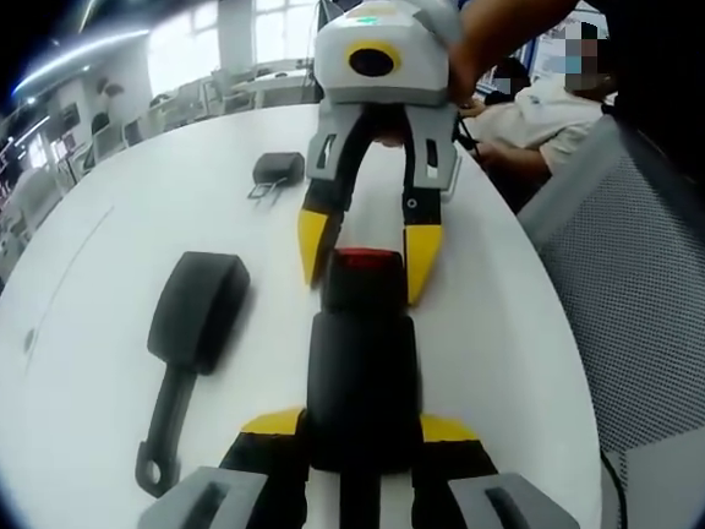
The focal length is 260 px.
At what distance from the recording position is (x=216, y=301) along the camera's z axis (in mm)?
136

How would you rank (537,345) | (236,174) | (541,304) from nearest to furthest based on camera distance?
1. (537,345)
2. (541,304)
3. (236,174)

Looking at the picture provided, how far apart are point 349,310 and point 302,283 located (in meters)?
0.053

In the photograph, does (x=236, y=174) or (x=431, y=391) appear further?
(x=236, y=174)

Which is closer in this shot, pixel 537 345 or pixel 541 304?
pixel 537 345

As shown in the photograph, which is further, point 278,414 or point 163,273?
point 163,273

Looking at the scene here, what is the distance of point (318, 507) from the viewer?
0.081 metres

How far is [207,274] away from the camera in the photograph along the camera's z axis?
0.142 metres

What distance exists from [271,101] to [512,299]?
208.0 cm

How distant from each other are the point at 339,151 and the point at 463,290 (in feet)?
0.426

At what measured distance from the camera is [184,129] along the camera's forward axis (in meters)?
0.547

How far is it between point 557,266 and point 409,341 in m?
0.207

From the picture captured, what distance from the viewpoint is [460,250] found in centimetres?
20.2

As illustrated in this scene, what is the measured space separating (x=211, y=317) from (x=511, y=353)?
0.616 feet

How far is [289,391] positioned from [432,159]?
0.527ft

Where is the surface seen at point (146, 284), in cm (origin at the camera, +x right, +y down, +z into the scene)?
(-17.9, 1.2, 17.2)

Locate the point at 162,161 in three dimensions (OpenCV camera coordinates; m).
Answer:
(-0.371, -0.216, 0.379)

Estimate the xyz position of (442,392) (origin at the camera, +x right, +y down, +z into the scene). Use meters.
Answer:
(0.050, 0.070, 0.124)

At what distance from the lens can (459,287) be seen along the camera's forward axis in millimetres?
176

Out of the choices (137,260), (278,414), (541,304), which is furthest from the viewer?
(137,260)

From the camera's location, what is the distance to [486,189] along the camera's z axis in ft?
0.934

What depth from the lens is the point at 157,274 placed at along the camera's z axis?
7.05 inches

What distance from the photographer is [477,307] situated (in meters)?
0.163
